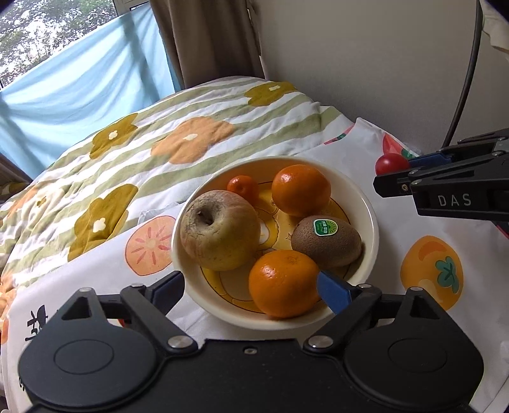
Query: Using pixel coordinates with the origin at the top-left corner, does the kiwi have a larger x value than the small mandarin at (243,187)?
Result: Yes.
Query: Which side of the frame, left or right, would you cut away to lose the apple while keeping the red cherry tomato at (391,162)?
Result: Left.
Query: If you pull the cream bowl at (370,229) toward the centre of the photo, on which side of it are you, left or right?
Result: Left.
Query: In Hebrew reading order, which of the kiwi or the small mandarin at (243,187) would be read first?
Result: The kiwi.
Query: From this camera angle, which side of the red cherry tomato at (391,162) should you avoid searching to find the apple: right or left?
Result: Right.
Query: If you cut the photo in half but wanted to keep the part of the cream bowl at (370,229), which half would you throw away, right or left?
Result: Left.
